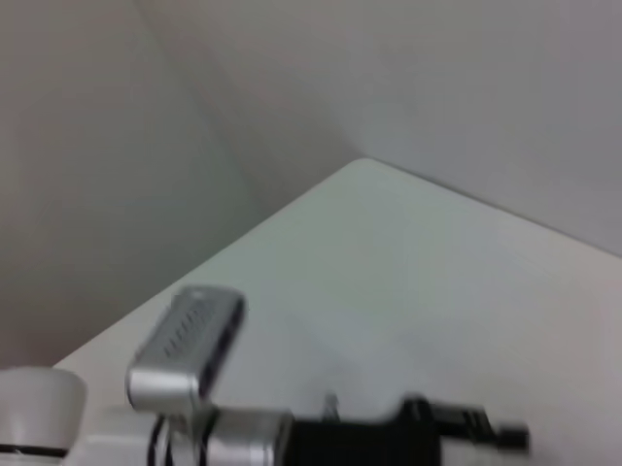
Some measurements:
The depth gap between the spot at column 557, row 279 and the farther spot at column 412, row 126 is 150 millimetres.
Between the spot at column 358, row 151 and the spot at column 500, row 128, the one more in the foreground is the spot at column 500, row 128.
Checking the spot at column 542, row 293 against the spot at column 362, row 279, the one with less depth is the spot at column 542, row 293.
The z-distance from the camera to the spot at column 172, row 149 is 1524 millimetres.
